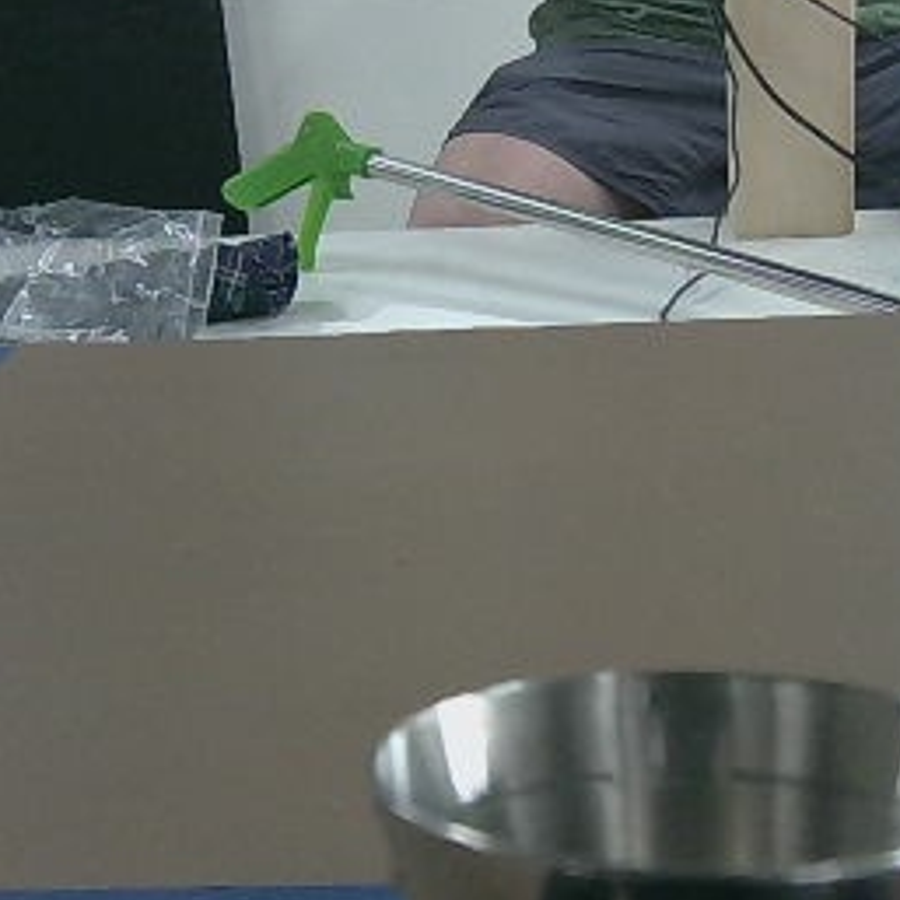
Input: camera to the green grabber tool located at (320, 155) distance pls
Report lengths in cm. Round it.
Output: Close to 121 cm.
